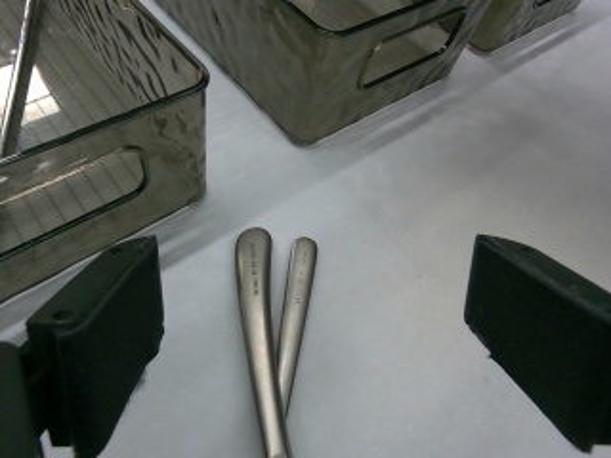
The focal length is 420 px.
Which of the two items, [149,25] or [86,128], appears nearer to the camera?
[86,128]

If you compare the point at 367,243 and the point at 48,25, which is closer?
the point at 367,243

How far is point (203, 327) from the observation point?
18.4 cm

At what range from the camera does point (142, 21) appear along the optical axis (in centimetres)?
18.1

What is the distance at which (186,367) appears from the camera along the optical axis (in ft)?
0.57

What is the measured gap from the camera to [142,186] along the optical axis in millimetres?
177

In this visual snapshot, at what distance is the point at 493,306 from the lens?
9.1 centimetres

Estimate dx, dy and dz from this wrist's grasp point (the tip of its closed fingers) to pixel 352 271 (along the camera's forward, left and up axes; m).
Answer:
(0.098, -0.020, -0.014)

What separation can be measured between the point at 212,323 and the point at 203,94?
0.10 meters

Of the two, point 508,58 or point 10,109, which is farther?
point 508,58

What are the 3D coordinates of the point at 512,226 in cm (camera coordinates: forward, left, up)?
(24.6, -12.0, 0.2)

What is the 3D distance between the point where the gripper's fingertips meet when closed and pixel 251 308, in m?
0.08

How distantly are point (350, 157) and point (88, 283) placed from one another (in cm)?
20.0

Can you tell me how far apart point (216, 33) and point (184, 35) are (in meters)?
0.04

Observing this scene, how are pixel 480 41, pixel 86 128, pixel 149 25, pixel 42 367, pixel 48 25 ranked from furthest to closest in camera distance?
pixel 480 41, pixel 48 25, pixel 149 25, pixel 86 128, pixel 42 367

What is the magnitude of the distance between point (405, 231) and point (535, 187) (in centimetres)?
9.9

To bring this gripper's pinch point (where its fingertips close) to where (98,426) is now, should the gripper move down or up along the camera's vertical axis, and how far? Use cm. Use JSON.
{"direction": "down", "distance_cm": 2.5}

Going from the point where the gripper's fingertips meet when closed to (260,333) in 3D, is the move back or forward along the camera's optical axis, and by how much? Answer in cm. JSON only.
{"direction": "forward", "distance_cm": 6.8}

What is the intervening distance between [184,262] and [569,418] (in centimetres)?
16.4

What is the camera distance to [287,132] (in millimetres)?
251

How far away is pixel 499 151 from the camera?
0.28m

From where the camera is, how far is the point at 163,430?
160mm

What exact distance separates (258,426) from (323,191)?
0.13m

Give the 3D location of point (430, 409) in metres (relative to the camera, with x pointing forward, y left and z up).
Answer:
(0.183, -0.054, -0.079)

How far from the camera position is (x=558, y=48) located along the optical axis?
1.182 feet

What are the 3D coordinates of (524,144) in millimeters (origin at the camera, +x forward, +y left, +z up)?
(287, -147, 57)

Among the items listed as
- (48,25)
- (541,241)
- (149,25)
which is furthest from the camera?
(48,25)
